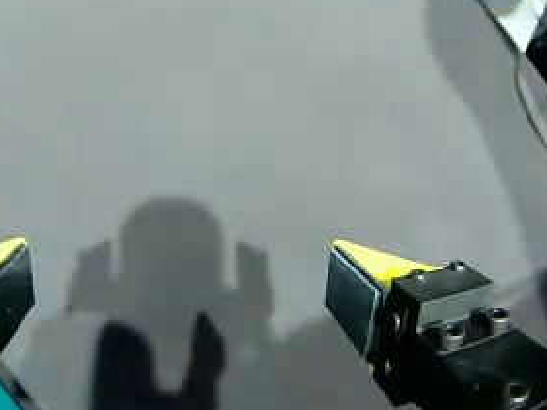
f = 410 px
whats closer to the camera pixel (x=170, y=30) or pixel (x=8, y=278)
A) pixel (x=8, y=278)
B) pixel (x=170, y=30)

A

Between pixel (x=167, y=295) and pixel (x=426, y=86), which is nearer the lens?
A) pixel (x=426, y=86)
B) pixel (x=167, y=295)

B

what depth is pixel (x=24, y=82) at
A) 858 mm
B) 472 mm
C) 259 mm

C

